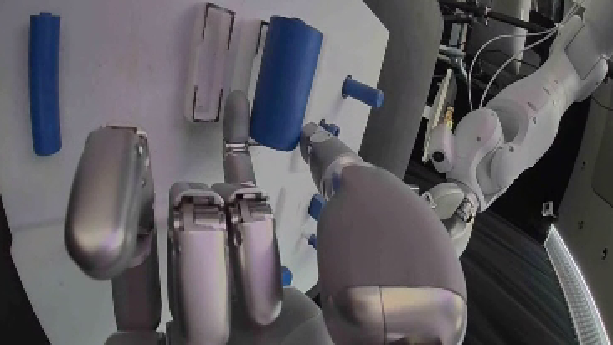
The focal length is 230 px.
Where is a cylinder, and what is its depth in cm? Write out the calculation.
Position in the image: (285, 82)
Opposite edges: (258, 78), (310, 89)
Size in the image = sqrt((310 - 258)^2 + (89 - 78)^2) = 53 px
Real size: about 2.9 cm
Distance from the camera = focal length * real size / size in the image = 230 * 2.9 / 53 = 12.6 cm
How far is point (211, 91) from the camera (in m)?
0.128
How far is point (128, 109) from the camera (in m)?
0.107
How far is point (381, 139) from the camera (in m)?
0.396
